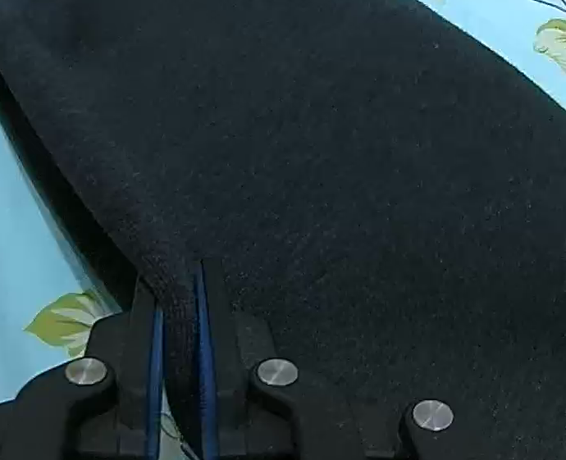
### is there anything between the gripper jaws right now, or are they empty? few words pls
not empty, a fold of fabric between them

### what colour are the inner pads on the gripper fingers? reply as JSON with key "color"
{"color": "blue"}

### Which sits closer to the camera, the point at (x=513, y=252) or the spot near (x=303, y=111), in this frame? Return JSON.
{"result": "point at (x=513, y=252)"}

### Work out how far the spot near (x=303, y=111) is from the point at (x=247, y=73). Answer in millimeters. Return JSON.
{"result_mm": 25}

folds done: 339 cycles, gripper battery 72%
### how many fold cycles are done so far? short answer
339 cycles

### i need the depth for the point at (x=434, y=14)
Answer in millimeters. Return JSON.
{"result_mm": 166}

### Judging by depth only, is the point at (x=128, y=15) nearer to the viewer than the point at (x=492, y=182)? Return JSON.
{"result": false}

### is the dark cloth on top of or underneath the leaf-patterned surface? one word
top

